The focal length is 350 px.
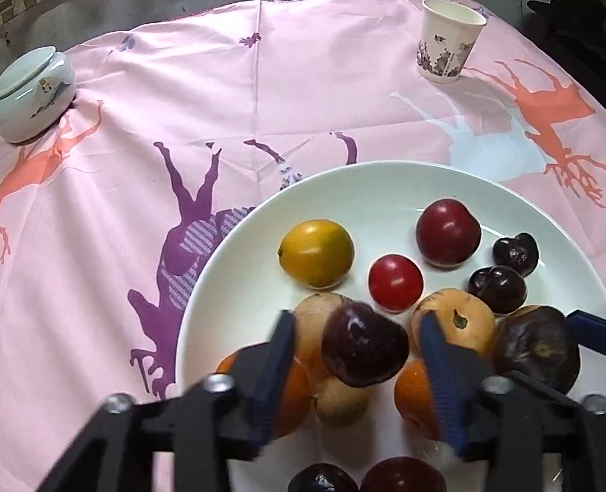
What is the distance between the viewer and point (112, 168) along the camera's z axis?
0.284m

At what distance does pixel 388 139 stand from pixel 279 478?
0.263m

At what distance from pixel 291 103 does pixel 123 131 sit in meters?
0.172

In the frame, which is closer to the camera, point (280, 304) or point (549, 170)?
point (280, 304)

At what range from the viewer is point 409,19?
0.415 m

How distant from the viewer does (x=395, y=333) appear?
11.1cm

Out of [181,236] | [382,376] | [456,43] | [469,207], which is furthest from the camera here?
[456,43]

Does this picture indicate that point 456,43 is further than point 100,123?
No

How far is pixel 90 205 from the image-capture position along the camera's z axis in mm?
252

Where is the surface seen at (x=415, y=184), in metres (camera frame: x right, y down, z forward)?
(0.075, -0.041, 0.222)

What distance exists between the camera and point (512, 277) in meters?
0.167

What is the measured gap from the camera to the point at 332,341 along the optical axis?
0.113 metres

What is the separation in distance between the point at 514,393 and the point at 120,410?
0.307ft

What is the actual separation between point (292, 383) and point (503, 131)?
11.38 inches

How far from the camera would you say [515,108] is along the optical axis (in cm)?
29.4

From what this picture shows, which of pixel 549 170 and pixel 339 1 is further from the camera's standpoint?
pixel 339 1

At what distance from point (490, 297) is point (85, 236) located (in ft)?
0.930

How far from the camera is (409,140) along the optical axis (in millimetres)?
279

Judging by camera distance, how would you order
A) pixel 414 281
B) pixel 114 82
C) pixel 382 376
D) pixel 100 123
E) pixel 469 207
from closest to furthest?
pixel 382 376 < pixel 414 281 < pixel 469 207 < pixel 100 123 < pixel 114 82

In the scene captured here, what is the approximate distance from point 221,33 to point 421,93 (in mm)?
285

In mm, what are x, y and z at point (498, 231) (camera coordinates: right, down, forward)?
(133, -9, 211)

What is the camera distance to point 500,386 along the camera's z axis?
0.226 feet

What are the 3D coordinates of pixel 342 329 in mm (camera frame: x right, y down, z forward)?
(12, 27, 110)
